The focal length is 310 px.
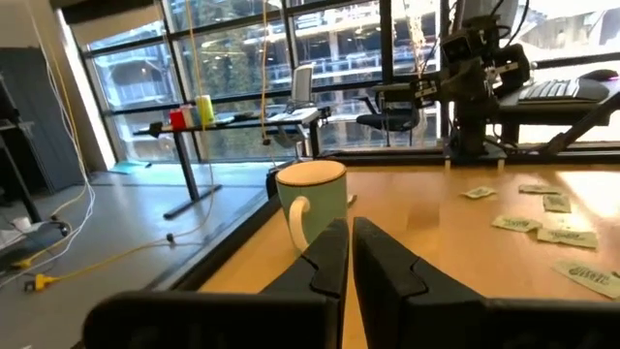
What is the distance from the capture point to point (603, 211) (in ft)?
1.501

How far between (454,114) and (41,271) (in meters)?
2.774

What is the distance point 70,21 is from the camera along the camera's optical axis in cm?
395.6

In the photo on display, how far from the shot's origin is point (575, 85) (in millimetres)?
977

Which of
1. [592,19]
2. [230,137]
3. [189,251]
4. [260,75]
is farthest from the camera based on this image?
[230,137]

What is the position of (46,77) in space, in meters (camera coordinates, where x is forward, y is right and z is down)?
(3.633, -3.125, -1.179)

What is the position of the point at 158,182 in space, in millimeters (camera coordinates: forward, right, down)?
(3810, -1884, 61)

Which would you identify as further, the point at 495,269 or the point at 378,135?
the point at 378,135

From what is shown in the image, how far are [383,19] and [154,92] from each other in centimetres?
372.4

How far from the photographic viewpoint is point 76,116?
4.192m

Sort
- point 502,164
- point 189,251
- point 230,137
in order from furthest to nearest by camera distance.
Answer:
point 230,137 → point 189,251 → point 502,164

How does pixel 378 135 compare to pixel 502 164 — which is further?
pixel 378 135

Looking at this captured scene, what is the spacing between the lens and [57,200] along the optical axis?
11.668 feet

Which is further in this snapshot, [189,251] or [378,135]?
[378,135]

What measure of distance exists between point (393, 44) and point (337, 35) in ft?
7.193

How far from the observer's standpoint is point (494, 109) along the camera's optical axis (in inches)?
25.50

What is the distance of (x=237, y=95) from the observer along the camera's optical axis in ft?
12.199

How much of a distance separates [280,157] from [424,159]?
2.940m

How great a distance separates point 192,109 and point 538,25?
2.893 m

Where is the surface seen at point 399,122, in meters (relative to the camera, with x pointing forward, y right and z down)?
(2.696, 0.747, -0.474)

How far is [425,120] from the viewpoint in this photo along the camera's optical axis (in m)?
2.862

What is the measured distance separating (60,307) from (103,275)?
0.975ft

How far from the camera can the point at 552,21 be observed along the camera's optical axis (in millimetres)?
2547
